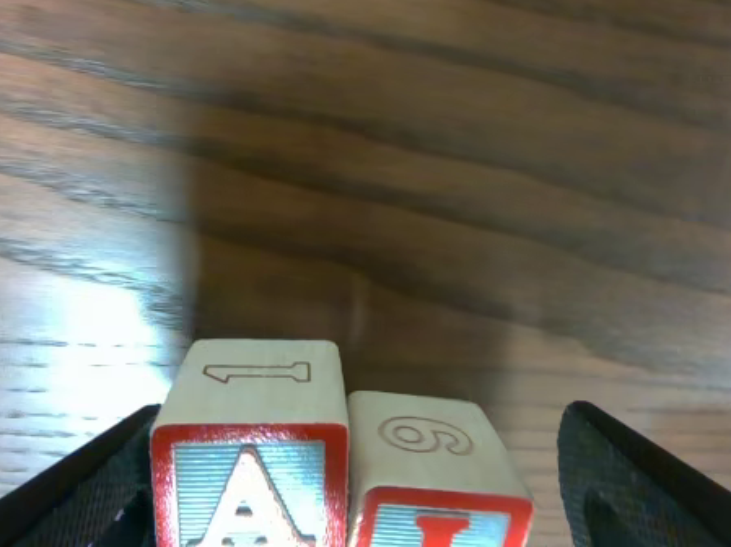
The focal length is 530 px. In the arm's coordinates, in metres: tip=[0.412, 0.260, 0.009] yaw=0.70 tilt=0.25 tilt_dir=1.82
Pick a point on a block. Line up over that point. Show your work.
Block: pixel (251, 463)
Where the gripper would land: (358, 445)
Gap right in the picture ≈ -0.017 m
Gap up in the picture ≈ 0.008 m (as if seen from straight overhead; perspective puts the point's pixel below the landing spot)
Picture right, in the arm's axes = (cos(yaw), sin(yaw)) = (cos(0.70), sin(0.70)) = (0.765, 0.644)
Picture up, in the arm's axes = (-sin(yaw), cos(yaw)) = (-0.644, 0.765)
Move = gap right × picture right + gap up × picture up = -0.017 × (0.765, 0.644) + 0.008 × (-0.644, 0.765) = (-0.018, -0.005) m
Target = tip + move = (0.412, 0.260) + (-0.018, -0.005) = (0.394, 0.255) m
Length of the move = √((-0.018)² + (-0.005)²) = 0.019 m
Already lined up (within 0.02 m)? 0.019 < 0.02, so yes
